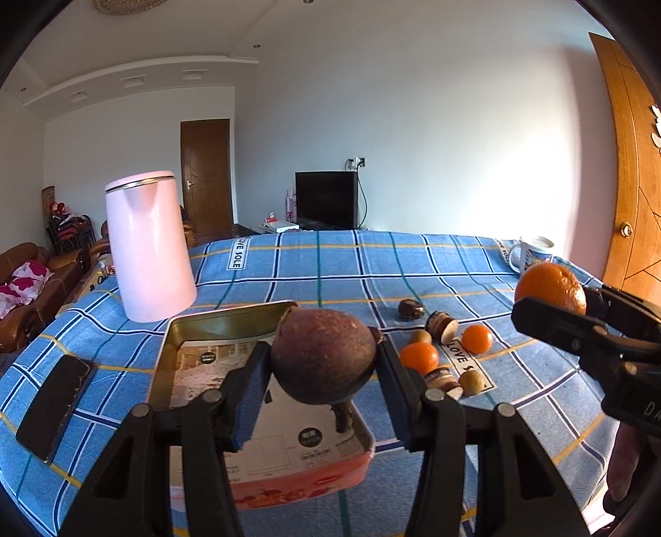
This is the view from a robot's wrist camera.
<question>Which of the two, the purple sweet potato or the pink kettle, is longer in real life?
[A] the pink kettle
[B] the purple sweet potato</question>
<answer>[A] the pink kettle</answer>
<question>The pink kettle is where the mug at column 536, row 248 has to end up. Which way does it move, left or right?
[A] right
[B] left</question>
<answer>[B] left</answer>
<question>Is the mug sitting left or right of the purple sweet potato in the photo?
[A] right
[B] left</question>
<answer>[A] right</answer>
<question>Along the camera's depth axis, is the purple sweet potato farther or closer than the mug?
[A] farther
[B] closer</question>
<answer>[B] closer</answer>
<question>The pink kettle is fixed in place. Closer to the camera or farther from it: which way does the purple sweet potato have to go to reach it?
[A] farther
[B] closer</question>
<answer>[A] farther</answer>
<question>Ignoring left and right, is the purple sweet potato up or down from the mug in the picture?
[A] down
[B] up</question>
<answer>[A] down</answer>
